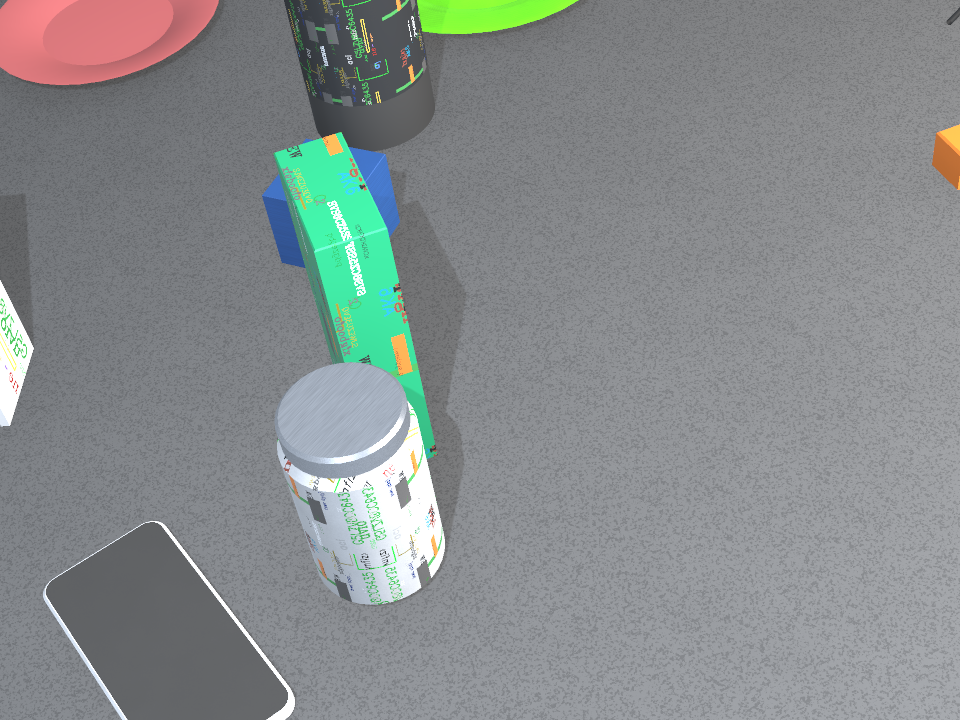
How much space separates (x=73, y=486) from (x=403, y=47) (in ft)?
1.198

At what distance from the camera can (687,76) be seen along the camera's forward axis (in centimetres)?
105.8

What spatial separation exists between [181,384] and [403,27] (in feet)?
0.929

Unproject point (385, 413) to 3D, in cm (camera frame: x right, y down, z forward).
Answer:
(-4.5, 2.6, 70.8)

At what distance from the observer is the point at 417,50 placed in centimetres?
101.3

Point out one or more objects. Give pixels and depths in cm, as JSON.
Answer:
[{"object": "phone", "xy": [163, 635], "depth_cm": 77.3}, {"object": "jar", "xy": [360, 482], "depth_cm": 70.4}]

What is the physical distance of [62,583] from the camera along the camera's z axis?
804 mm

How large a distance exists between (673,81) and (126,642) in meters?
0.551

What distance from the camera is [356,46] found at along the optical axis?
3.210ft

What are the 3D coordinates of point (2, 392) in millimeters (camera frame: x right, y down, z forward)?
(-288, 20, 893)

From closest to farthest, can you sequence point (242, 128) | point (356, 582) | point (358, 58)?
point (356, 582) < point (358, 58) < point (242, 128)

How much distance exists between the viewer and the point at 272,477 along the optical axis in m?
0.848

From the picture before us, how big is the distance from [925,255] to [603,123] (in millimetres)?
247

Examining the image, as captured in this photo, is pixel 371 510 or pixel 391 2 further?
pixel 391 2

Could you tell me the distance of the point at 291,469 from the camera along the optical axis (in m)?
0.714

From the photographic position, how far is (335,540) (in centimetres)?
73.5

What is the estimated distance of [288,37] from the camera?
1152mm

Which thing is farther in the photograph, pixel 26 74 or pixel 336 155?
pixel 26 74
